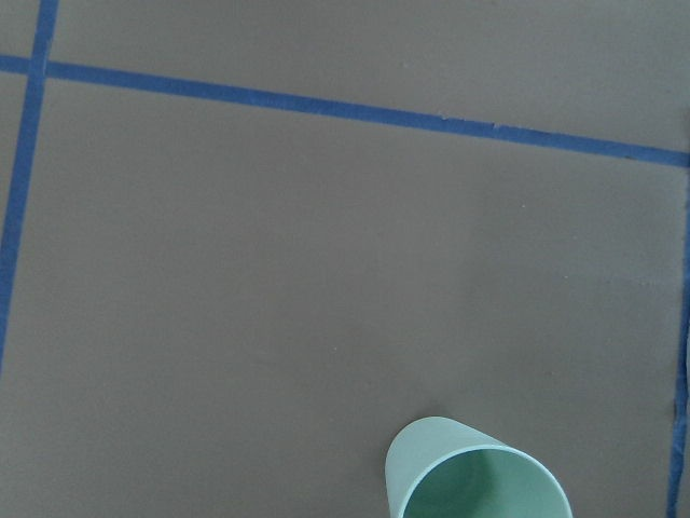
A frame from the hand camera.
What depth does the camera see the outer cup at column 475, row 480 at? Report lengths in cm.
28.5cm

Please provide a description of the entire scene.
A plain grey-brown surface is marked with strips of blue tape that run along its top and sides. A pale green cup lies near the bottom edge, to the right of centre, with its open end partly cut off by the frame.

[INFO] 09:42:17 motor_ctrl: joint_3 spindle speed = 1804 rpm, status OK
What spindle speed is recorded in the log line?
1804 rpm

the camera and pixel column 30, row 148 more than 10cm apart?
yep

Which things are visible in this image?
A pale green cup, strips of blue tape and a grey-brown surface are visible.

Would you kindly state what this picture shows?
The picture shows a pale green cup on a plain grey-brown surface marked with blue tape.

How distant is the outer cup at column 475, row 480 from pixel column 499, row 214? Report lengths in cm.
15.6cm

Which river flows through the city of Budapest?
The Danube flows through Budapest.

